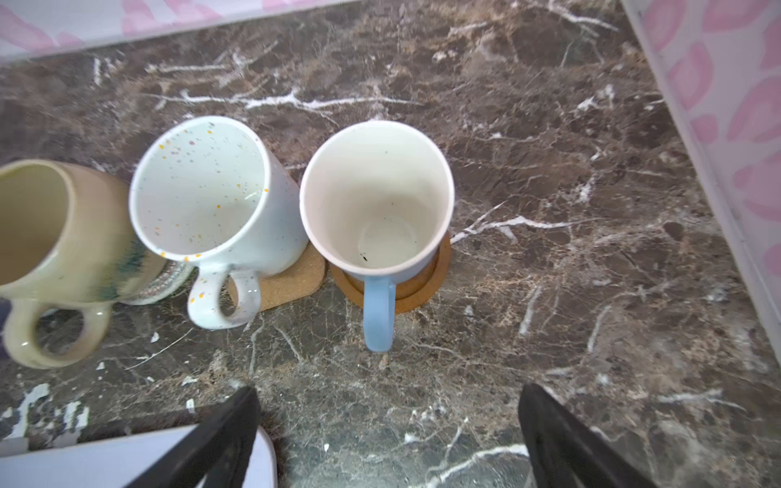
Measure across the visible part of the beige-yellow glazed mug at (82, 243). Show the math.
Actual size ~ 13.7 cm
Edges: (82, 166), (82, 358)
Size in pixels = 358 - 166 = 192 px
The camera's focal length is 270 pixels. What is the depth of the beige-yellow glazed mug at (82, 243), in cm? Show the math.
Distance from the camera = focal length * actual size / size in pixels = 270 * 13.7 / 192 = 19.3 cm
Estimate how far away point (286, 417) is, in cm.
22.5
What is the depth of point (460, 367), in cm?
22.6
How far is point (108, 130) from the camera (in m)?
0.31
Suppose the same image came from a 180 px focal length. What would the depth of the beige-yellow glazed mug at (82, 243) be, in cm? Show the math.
Distance from the camera = focal length * actual size / size in pixels = 180 * 13.7 / 192 = 12.8 cm
